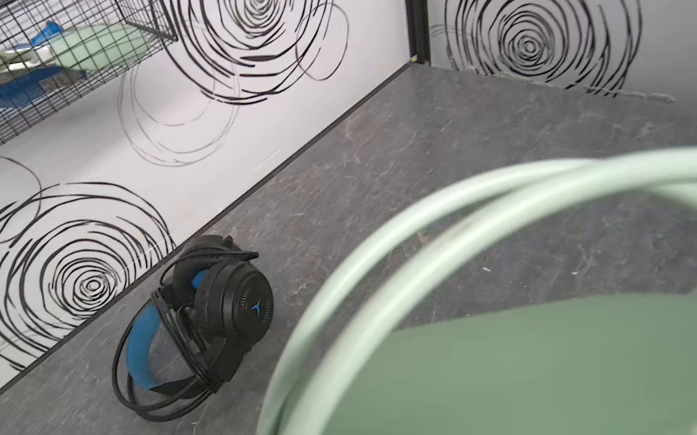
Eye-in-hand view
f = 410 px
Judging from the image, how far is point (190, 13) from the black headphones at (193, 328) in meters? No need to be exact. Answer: roughly 0.42 m
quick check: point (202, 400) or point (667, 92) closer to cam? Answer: point (202, 400)
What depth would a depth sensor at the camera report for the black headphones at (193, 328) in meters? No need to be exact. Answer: roughly 0.45 m
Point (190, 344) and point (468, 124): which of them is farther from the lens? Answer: point (468, 124)
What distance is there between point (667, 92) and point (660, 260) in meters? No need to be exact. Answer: roughly 0.32 m
